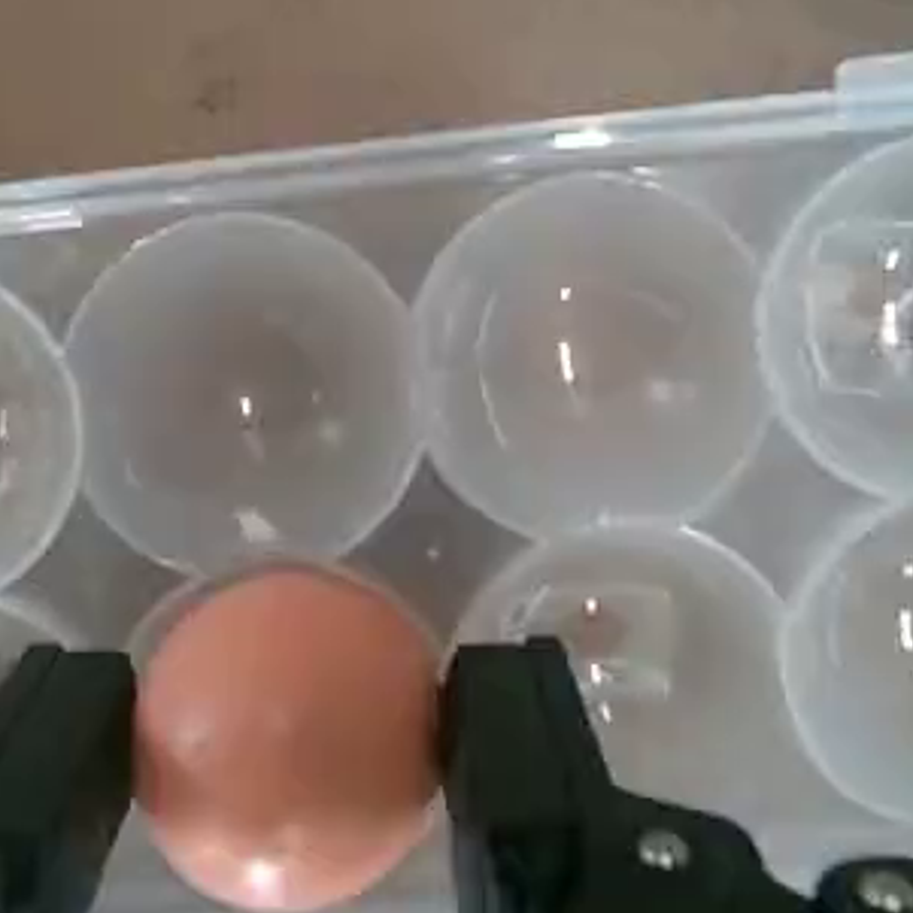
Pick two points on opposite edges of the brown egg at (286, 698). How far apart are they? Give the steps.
Real size ≈ 3.7 cm
Edge pixels: (286, 568), (286, 911)
Apparent size = 911 − 568 = 343 px
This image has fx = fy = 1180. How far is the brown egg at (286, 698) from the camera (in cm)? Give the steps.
Depth = focal length × real size ÷ apparent size = 1180 × 3.7 ÷ 343 = 12.7 cm
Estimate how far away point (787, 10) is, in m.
0.180
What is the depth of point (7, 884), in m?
0.098
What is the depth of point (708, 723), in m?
0.172
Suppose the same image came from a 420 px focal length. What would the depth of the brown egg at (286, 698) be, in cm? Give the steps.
Depth = focal length × real size ÷ apparent size = 420 × 3.7 ÷ 343 = 4.5 cm
